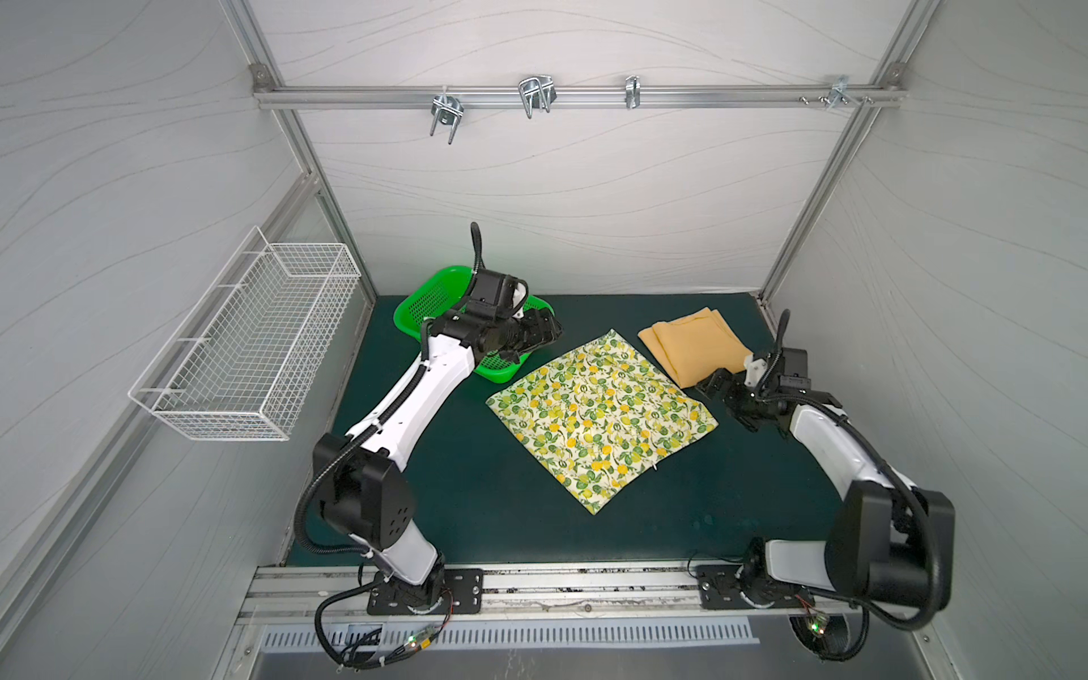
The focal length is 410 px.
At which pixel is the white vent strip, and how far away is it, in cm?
(380, 640), 70.9 cm
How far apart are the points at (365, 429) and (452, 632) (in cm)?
48.9
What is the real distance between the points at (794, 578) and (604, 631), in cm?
32.9
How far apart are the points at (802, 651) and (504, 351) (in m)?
0.716
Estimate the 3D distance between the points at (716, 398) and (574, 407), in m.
0.330
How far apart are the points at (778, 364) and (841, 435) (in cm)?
18.7
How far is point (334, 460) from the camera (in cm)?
42.3
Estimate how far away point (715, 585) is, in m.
0.750
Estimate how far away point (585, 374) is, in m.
1.051
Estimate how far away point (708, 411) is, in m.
0.955
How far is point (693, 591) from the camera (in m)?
0.764
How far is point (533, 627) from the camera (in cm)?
72.0
